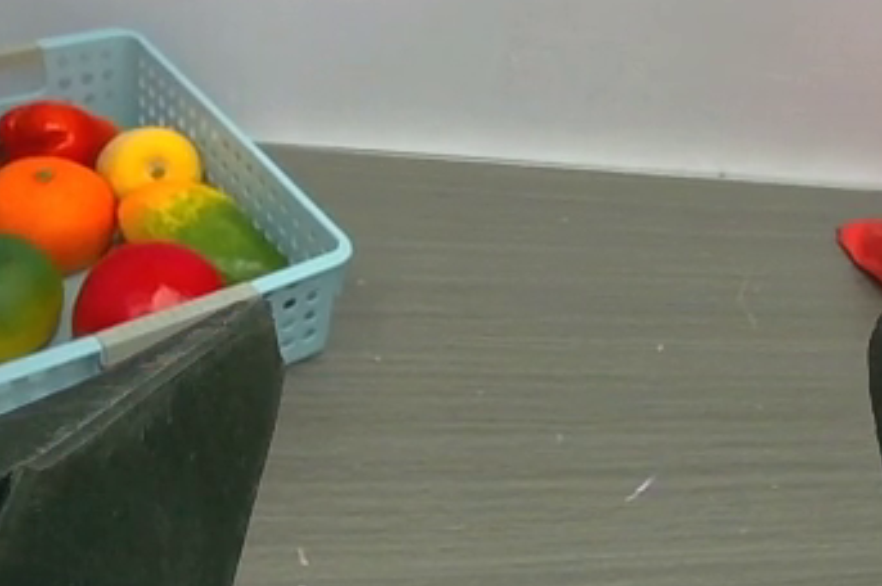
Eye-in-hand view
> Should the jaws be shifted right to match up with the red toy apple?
No.
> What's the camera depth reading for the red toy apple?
Around 52.7 centimetres.
